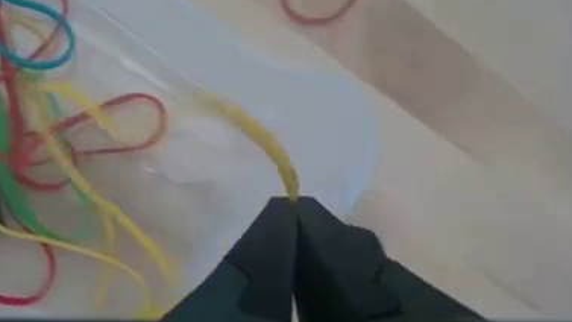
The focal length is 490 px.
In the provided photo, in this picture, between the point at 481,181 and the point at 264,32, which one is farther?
the point at 481,181

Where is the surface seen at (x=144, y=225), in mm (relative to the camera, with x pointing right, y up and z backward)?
(-61, -28, -209)

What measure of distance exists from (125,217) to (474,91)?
0.617 feet

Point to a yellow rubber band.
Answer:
(264,148)

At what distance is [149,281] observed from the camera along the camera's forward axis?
8.25 inches

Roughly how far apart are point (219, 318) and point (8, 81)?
176mm

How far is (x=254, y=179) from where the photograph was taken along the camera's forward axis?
22.6 cm

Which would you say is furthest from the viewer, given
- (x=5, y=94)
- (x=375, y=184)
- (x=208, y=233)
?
(x=375, y=184)

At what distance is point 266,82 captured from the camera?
0.750 feet

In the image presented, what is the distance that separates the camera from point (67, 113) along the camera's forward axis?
19.8cm

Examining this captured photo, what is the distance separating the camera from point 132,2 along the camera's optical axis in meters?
0.21

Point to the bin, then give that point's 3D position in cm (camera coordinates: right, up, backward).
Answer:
(363,138), at (3.7, 1.1, -24.5)

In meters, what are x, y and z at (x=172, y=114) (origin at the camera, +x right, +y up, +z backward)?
(-0.051, 0.020, -0.213)

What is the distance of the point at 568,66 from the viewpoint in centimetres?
28.8

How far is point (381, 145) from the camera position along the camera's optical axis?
24.8cm

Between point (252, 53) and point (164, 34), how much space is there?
0.135 feet

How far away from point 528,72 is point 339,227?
0.23 metres

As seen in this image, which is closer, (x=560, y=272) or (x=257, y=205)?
(x=257, y=205)

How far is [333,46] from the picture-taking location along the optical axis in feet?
0.79
